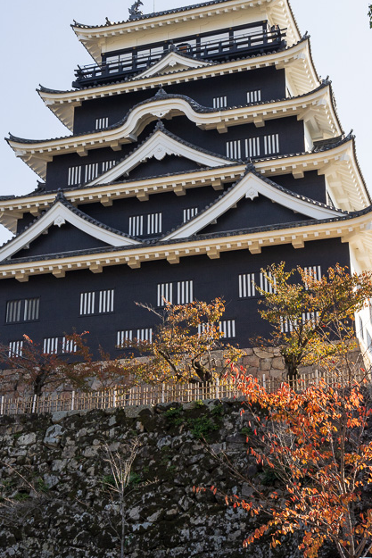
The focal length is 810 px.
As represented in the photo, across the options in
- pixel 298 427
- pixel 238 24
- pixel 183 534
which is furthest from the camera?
pixel 238 24

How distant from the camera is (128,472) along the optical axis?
777 inches

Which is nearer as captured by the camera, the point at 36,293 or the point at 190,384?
the point at 190,384

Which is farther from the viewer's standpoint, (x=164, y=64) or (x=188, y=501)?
(x=164, y=64)

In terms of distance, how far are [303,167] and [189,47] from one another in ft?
33.8

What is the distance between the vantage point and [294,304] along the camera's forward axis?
23507 mm

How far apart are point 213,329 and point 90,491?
5.93 meters

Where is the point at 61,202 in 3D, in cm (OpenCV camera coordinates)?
(-496, -304, 3181)

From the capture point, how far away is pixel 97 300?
30216mm

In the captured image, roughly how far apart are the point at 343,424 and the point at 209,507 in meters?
7.96

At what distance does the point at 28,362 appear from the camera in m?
26.2

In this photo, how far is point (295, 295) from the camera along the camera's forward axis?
2374 centimetres

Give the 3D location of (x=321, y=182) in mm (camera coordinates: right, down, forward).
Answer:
(5236, -3726, 31144)

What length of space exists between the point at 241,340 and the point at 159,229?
7.03m

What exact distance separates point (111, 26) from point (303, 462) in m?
30.2

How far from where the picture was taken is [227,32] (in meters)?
37.5

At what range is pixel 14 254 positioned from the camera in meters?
31.7

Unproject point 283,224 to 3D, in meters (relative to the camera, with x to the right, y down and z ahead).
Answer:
(3.33, -1.87, 27.73)

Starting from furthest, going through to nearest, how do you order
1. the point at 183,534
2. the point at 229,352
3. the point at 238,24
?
1. the point at 238,24
2. the point at 229,352
3. the point at 183,534

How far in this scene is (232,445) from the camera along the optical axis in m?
20.2

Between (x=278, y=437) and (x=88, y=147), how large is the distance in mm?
22293

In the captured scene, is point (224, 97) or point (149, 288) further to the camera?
point (224, 97)

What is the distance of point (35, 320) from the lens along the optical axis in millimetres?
30693
